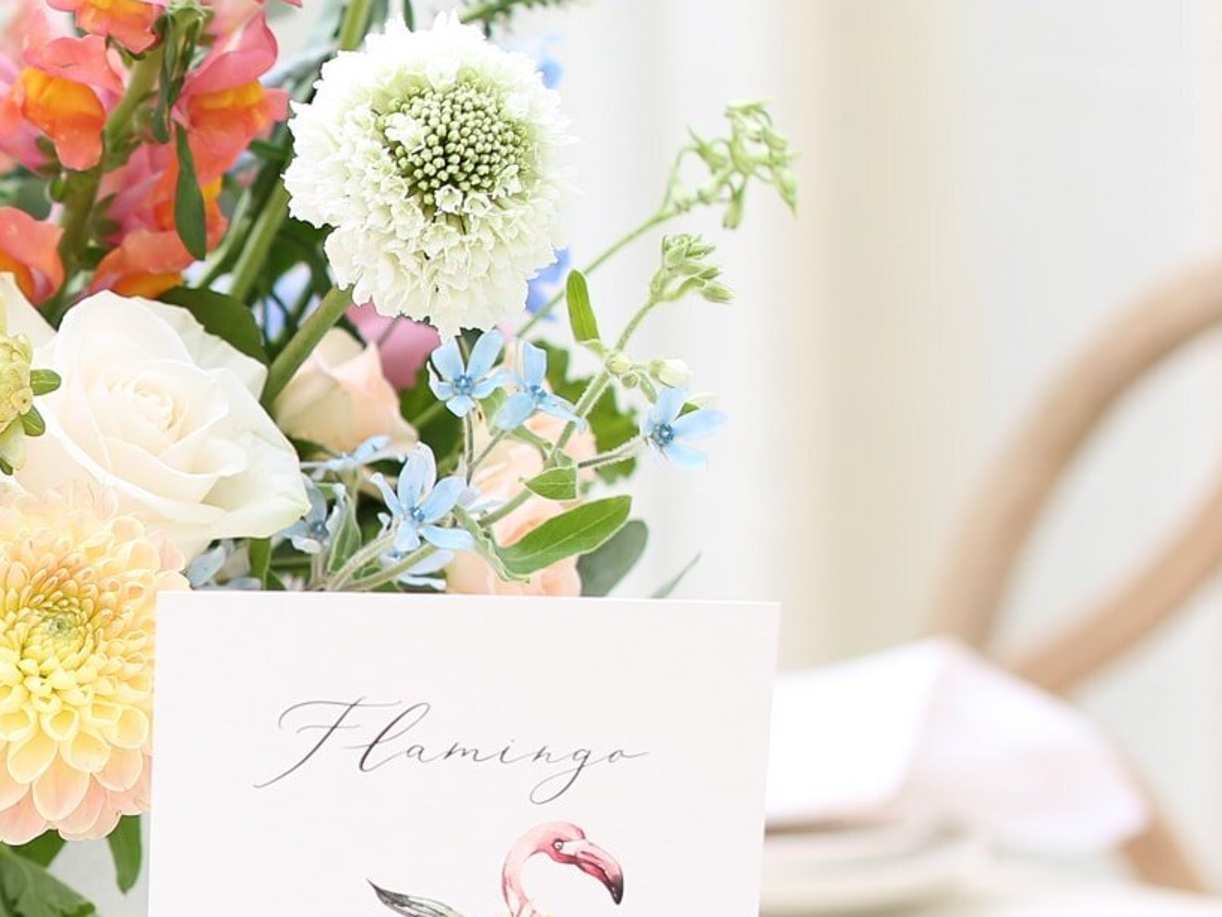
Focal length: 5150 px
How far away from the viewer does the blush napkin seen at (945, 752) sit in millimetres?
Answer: Approx. 1669 millimeters.
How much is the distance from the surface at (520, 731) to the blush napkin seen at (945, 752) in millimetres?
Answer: Approx. 655 millimeters.
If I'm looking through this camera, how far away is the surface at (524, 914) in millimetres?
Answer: Approx. 1051 millimeters.
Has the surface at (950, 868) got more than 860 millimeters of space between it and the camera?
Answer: Yep.
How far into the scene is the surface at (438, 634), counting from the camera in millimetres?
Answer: Approx. 1044 millimeters.
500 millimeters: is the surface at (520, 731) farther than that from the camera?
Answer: Yep.
